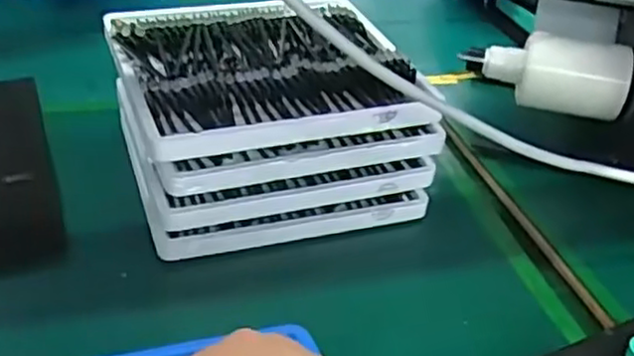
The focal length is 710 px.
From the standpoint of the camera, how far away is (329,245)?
1.882 feet

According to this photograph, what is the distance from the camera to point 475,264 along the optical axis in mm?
558

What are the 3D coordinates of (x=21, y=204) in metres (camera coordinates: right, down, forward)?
(-0.236, 0.021, 0.568)

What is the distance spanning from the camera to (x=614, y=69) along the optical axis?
64.1 centimetres

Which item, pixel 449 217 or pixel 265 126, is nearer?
pixel 265 126

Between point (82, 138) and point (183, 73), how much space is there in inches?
6.23

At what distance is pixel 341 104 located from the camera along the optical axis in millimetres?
537

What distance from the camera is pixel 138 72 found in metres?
0.531

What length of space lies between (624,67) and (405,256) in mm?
273

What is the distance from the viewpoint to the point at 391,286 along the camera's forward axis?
1.836ft

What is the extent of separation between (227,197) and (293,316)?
0.359 ft

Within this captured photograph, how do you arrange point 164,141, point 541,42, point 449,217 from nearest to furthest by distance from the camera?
point 164,141
point 449,217
point 541,42

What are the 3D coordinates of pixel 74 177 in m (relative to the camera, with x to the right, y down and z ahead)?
(-0.204, 0.000, 0.598)

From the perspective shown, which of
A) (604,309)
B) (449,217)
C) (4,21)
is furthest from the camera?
(4,21)

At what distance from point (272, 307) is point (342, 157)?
0.430ft

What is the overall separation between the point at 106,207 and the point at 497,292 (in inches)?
12.44

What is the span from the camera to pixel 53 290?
51.2 centimetres

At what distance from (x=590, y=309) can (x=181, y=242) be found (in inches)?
12.38

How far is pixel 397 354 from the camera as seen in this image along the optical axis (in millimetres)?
540

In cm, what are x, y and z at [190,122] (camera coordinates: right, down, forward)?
(-8.8, -3.8, 49.5)

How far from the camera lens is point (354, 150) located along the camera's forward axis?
53.3cm

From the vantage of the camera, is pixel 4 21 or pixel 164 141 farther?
pixel 4 21

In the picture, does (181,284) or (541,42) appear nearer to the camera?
(181,284)
